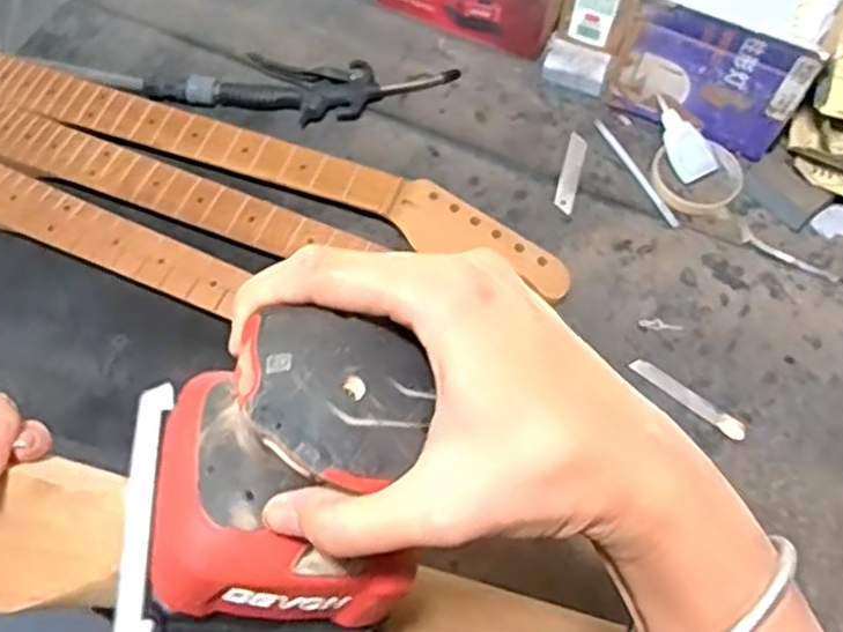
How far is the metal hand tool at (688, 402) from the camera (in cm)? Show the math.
Edge pixels: (634, 360), (745, 438)
Real size across the view ≈ 11.5 cm
Size in the image = sqrt((745 - 634)^2 + (438 - 360)^2) = 136 px
Focal length ≈ 780 px
Depth = focal length * real size / size in the image = 780 * 11.5 / 136 = 66.0 cm
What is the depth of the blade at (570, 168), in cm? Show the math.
Edge pixels: (579, 135), (561, 211)
Real size across the view ≈ 7.9 cm
Size in the image = sqrt((579 - 561)^2 + (211 - 135)^2) = 78 px
Depth = focal length * real size / size in the image = 780 * 7.9 / 78 = 79.0 cm
